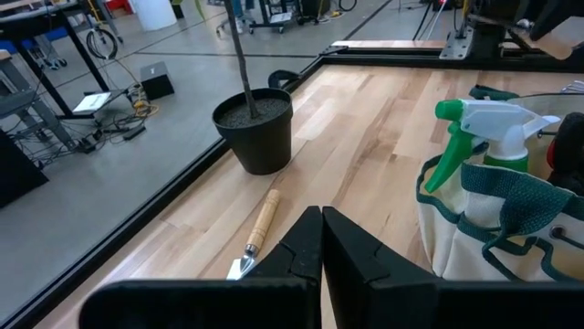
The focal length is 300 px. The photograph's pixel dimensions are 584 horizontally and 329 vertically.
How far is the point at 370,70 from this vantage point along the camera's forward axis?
692 millimetres

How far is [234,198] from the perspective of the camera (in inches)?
17.08

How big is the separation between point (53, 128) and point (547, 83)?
10.281ft

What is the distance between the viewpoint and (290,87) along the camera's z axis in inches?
26.45

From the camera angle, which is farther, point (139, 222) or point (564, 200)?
point (139, 222)

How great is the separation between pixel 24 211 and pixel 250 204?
94.55 inches

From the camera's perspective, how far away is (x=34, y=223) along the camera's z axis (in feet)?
6.189

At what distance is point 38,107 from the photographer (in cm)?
230.1

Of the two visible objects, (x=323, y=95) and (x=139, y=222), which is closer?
(x=139, y=222)

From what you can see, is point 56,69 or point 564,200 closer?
point 564,200

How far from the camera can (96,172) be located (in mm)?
2241

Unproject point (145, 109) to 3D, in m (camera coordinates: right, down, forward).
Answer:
(-1.506, -0.585, 2.969)

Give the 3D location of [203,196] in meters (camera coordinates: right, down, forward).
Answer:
(-0.138, 0.044, 0.449)

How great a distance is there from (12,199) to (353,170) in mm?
2721

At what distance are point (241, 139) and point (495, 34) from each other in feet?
1.766

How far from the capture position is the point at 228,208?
419mm

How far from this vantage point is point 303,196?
1.351 ft

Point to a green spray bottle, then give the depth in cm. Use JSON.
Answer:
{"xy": [479, 128], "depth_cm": 20.2}
